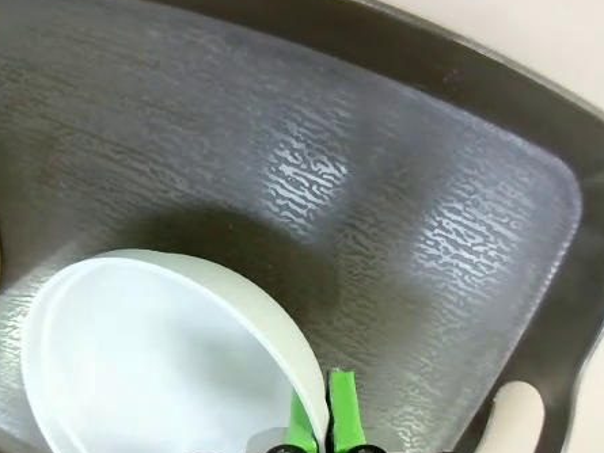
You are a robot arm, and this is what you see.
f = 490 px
<question>Estimate depth: the small bowl at x=149, y=373.
a) 35.2cm b) 16.8cm</question>
<answer>b</answer>
<question>If I'm looking through this camera, how far away is point x=573, y=64?
a) 15.9cm b) 7.3cm c) 1.5cm d) 3.3cm</question>
<answer>a</answer>
<question>What's the range from the camera to point x=107, y=452?
a) 16.7cm b) 9.2cm</question>
<answer>a</answer>
<question>Tell me how far into the scene point x=401, y=197 sits, measured from the camera.
a) 2.1cm b) 4.3cm c) 17.6cm d) 8.7cm</question>
<answer>c</answer>
<question>Which is the far one, point x=306, y=319 or point x=106, y=318?
a) point x=306, y=319 b) point x=106, y=318</question>
<answer>a</answer>
<question>what is distance of point x=477, y=280 to the camera
a) 6.8cm b) 17.9cm c) 4.2cm d) 11.0cm</question>
<answer>b</answer>
